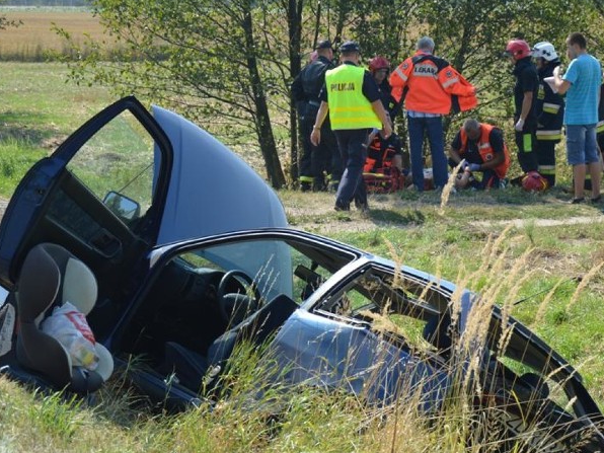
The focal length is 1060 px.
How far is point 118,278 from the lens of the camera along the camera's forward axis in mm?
5892

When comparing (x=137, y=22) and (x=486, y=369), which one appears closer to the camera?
(x=486, y=369)

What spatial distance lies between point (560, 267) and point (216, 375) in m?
4.72

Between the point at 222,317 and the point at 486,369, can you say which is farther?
the point at 222,317

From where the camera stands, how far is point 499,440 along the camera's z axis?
183 inches

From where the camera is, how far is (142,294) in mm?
5417

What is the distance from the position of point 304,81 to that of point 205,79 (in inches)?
95.8

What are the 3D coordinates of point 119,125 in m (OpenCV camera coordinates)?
(-1.04, -0.57, 6.06)

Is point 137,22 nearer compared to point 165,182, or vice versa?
point 165,182

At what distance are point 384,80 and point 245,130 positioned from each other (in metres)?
3.86

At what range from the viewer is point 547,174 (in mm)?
13884

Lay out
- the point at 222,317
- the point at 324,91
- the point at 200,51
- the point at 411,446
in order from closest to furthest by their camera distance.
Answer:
1. the point at 411,446
2. the point at 222,317
3. the point at 324,91
4. the point at 200,51

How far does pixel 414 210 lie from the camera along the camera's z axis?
11.7m

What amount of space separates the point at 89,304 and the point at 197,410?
0.95 m

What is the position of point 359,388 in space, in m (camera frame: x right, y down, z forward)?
(0.25, 0.72, 4.70)

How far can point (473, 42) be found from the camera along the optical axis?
54.3 feet

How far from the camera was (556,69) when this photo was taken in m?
12.5

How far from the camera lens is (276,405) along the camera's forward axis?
472cm

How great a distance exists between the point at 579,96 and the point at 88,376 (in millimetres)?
8397

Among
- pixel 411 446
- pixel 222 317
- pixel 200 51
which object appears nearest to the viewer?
pixel 411 446

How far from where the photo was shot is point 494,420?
472cm

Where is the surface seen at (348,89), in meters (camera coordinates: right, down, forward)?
(0.51, -1.51, 11.64)

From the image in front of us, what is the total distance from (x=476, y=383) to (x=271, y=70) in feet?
40.6
